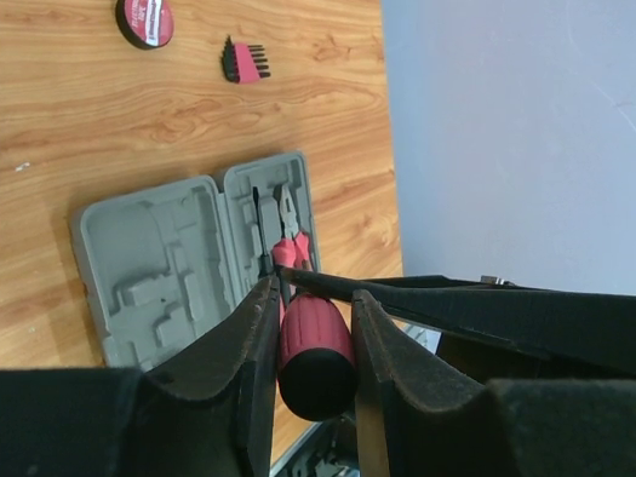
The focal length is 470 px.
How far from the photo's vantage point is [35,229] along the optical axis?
29.8cm

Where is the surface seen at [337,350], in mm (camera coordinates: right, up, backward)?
(5, -26, -111)

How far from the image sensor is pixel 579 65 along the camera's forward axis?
0.61 metres

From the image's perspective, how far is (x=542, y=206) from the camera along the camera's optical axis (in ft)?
2.25

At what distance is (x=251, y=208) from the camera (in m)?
0.44

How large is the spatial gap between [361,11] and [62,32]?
1.388ft

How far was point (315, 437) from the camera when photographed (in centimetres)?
57.2

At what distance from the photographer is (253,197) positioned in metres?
0.44

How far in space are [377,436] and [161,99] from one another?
0.35 meters

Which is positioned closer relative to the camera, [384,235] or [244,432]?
[244,432]

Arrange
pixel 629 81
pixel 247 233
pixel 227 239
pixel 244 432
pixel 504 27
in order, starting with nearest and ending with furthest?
1. pixel 244 432
2. pixel 227 239
3. pixel 247 233
4. pixel 629 81
5. pixel 504 27

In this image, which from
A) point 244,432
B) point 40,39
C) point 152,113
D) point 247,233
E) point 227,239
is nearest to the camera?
point 244,432

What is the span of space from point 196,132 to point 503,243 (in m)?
0.52

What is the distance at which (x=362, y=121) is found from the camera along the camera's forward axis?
2.093ft

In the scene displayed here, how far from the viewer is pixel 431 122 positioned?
2.411 feet

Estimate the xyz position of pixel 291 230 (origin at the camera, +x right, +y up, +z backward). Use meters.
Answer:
(-0.027, 0.008, -0.485)

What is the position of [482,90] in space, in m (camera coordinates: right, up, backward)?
(0.239, 0.215, -0.680)

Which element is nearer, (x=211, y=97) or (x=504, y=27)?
(x=211, y=97)

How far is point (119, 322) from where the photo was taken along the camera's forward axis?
1.116 feet

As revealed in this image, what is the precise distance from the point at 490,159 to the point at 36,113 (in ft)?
1.97

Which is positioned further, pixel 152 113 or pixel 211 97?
pixel 211 97

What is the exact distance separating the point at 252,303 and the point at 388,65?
27.39 inches

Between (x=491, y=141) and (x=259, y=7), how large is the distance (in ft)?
1.32
